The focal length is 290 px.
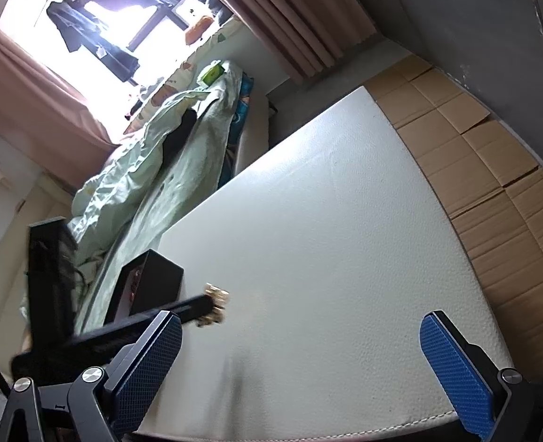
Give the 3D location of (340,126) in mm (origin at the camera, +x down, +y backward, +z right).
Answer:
(-108, -312, 77)

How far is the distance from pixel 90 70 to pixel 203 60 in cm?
136.2

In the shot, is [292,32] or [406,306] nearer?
[406,306]

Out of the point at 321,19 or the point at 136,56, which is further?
the point at 136,56

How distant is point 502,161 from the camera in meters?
0.56

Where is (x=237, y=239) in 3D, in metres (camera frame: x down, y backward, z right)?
(0.021, -0.334, -0.040)

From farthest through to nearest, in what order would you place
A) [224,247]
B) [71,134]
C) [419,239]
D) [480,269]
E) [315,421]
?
1. [71,134]
2. [480,269]
3. [224,247]
4. [419,239]
5. [315,421]

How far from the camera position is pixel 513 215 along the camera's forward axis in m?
0.48

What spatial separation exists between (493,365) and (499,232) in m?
0.61

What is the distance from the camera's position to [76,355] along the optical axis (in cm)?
13.3

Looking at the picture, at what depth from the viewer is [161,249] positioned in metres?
0.50

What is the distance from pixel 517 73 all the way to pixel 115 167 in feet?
5.27

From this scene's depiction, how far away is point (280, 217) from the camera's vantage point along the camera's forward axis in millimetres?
299

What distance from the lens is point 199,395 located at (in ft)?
0.76

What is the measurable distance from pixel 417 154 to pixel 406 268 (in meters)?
0.75

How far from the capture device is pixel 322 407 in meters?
0.15

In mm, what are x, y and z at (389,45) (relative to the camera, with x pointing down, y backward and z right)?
(-979, -1296, 624)

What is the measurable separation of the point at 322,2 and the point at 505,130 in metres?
1.21

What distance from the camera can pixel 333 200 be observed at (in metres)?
0.25

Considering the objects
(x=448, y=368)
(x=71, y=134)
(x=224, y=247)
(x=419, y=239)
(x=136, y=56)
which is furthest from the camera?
(x=136, y=56)

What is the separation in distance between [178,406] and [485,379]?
0.28 metres

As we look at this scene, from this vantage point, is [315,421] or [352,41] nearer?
[315,421]

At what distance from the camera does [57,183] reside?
212.8cm
